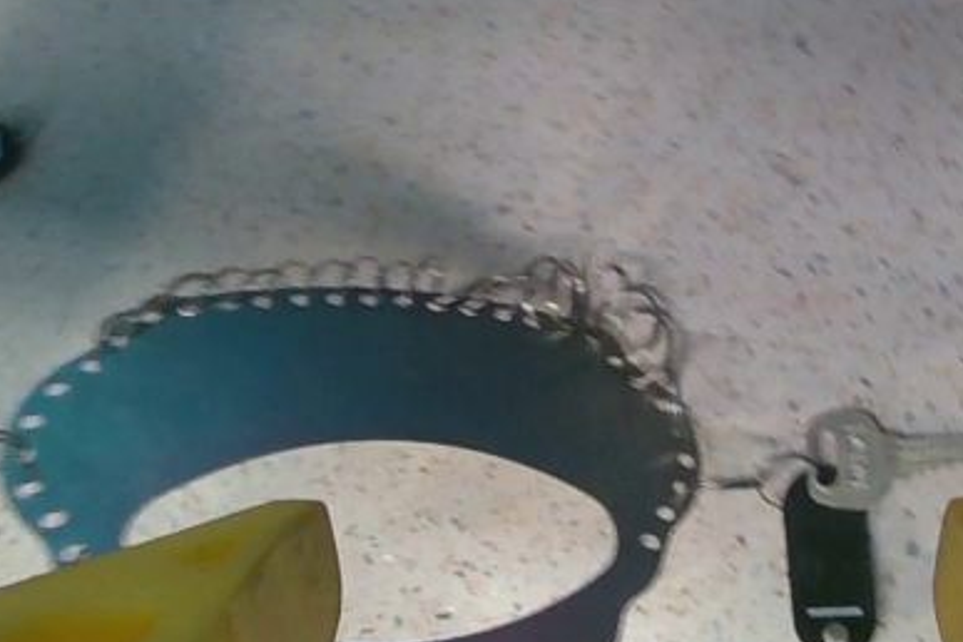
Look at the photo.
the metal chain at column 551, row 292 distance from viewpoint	31.1 centimetres.
